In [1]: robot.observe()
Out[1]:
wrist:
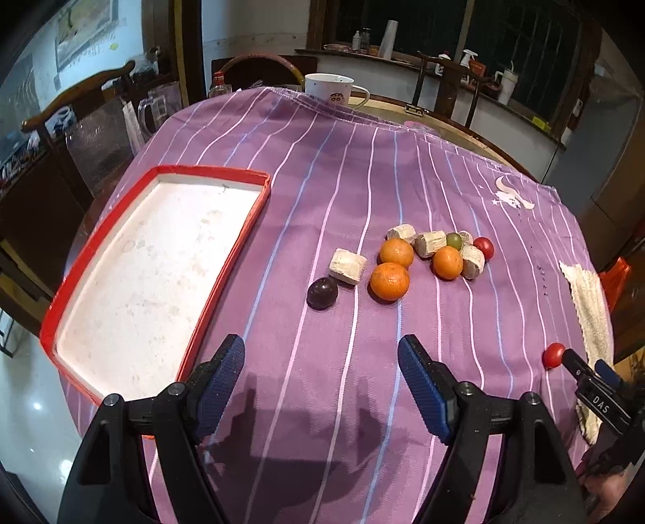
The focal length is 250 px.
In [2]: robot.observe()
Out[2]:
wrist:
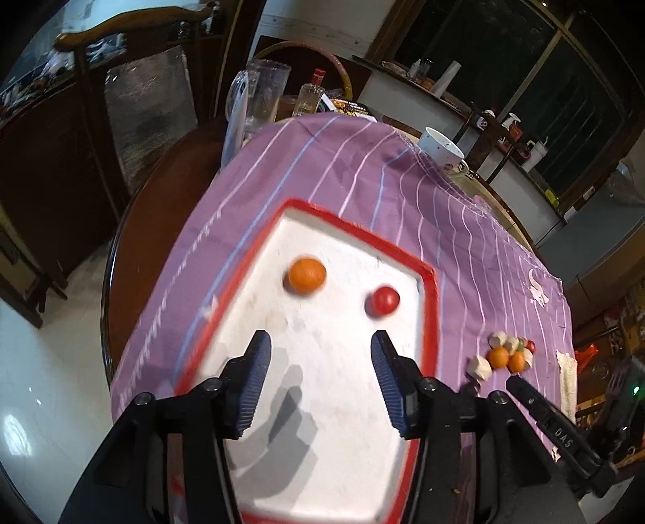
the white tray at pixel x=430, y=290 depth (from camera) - 0.28 metres.
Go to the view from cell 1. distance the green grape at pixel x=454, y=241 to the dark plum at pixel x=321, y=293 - 0.17 metres.
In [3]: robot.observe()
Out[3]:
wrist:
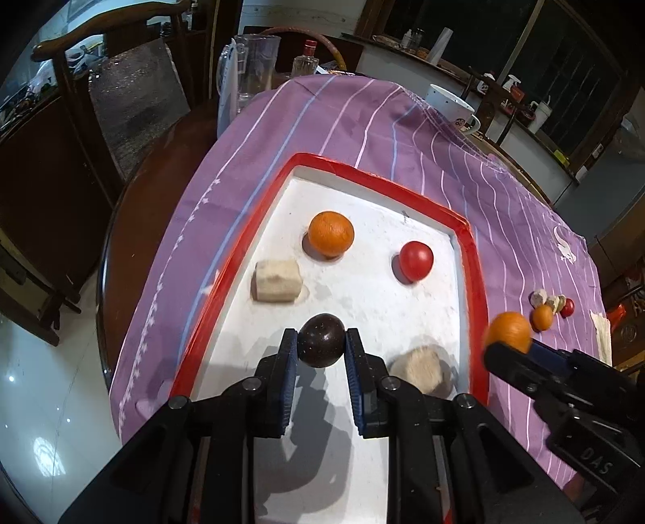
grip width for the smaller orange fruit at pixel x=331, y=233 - 0.03 metres.
